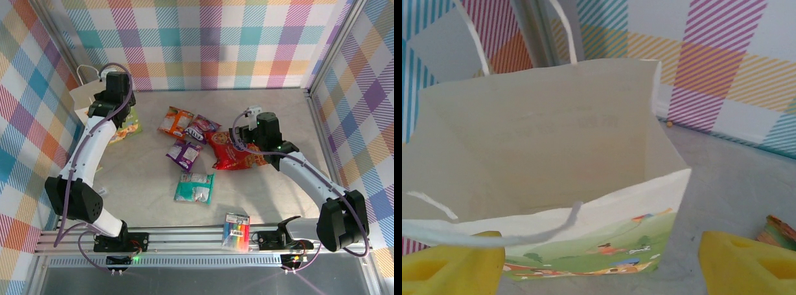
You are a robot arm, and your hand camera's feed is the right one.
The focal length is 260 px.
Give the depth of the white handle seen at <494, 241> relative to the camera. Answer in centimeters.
I'd say 8.6cm.

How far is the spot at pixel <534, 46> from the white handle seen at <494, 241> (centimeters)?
My estimate is 46.1cm.

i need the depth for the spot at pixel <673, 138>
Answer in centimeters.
Somewhere near 48.3cm.

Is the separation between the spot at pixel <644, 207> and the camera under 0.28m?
yes

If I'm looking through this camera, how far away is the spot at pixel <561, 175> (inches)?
It's roughly 13.6in from the lens.

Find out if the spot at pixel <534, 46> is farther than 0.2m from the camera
yes

